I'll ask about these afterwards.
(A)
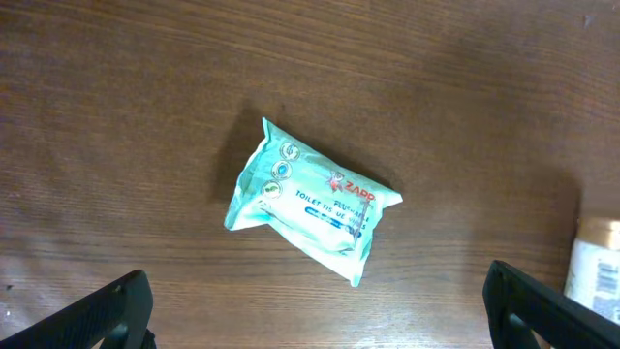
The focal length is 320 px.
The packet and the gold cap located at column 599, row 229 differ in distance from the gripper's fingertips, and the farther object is the gold cap.
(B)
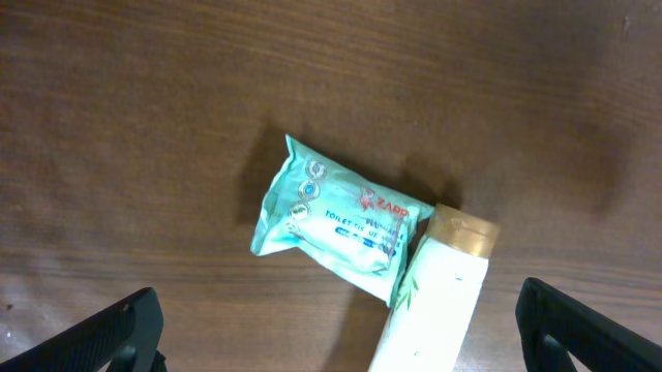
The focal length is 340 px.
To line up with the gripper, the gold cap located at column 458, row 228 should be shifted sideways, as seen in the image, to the left.
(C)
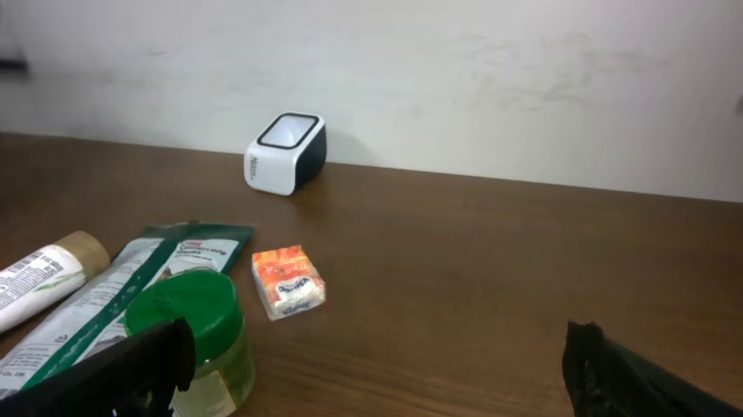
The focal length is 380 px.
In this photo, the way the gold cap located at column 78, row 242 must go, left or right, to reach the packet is right.
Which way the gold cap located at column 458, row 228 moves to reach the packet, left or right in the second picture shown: left.
